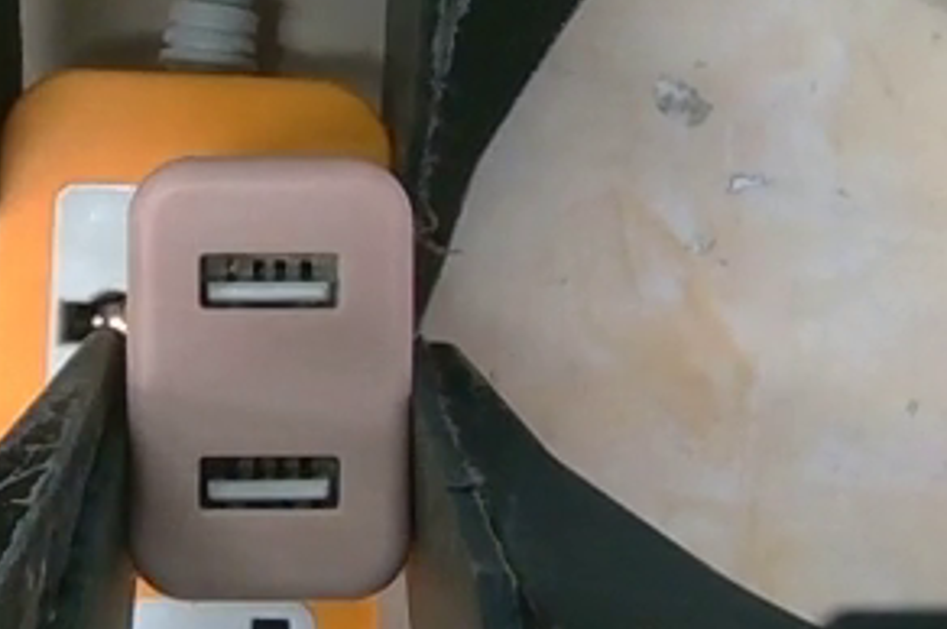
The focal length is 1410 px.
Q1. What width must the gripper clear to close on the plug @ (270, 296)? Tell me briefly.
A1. About 2.5 centimetres across.

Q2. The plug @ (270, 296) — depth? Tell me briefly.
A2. Close to 12.5 centimetres.

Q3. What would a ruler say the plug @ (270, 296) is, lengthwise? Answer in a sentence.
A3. It measures roughly 3.9 centimetres.

